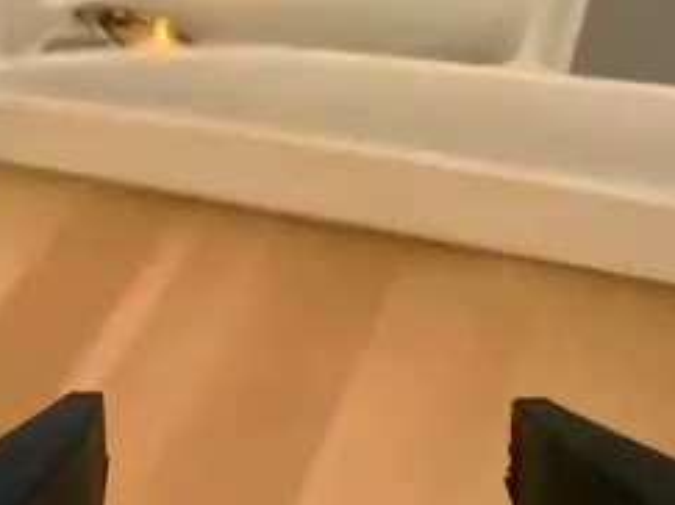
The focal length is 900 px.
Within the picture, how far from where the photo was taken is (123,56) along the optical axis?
1.275ft

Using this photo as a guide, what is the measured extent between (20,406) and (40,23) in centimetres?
22.0

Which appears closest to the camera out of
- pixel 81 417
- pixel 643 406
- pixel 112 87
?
pixel 81 417

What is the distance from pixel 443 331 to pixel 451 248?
0.131 ft

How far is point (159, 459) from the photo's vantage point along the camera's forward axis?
0.952 feet

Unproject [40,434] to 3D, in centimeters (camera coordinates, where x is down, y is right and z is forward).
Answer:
(1.9, -3.1, 8.8)

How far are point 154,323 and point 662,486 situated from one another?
0.267 m

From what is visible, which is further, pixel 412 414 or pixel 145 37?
pixel 145 37

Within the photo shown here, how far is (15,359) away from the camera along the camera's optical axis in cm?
32.2

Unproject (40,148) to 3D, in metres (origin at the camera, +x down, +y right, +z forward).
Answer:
(-0.045, -0.127, 0.372)

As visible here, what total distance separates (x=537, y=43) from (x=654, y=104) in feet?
0.172

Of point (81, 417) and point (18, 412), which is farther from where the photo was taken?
point (18, 412)

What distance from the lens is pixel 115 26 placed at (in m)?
0.418

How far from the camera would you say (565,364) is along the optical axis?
30.8 centimetres

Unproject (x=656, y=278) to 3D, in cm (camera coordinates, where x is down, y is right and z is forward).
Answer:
(0.9, 10.4, 31.8)

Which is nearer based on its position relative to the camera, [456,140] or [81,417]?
[81,417]

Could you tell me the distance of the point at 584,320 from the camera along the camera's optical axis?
0.320m

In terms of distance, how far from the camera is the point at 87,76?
0.394 metres

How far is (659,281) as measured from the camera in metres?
0.320

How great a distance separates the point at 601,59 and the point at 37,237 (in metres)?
0.254

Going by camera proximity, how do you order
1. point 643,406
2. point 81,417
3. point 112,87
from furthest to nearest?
point 112,87 → point 643,406 → point 81,417

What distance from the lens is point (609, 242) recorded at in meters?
0.310
